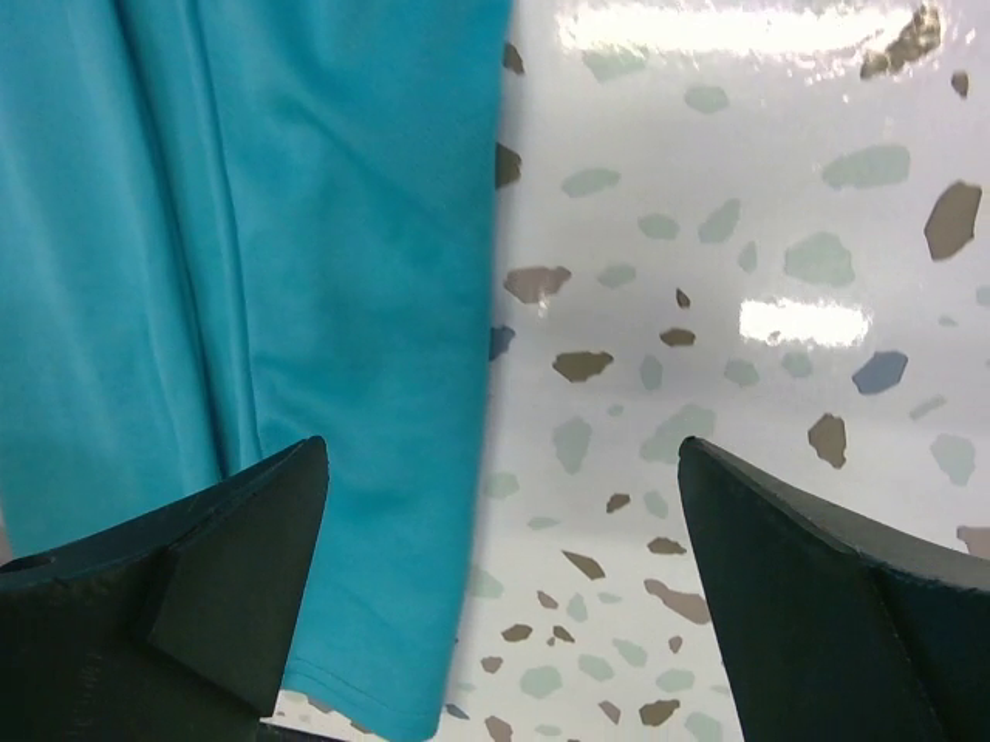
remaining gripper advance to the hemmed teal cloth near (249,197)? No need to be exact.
0.09 metres.

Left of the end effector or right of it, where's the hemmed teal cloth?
Left.

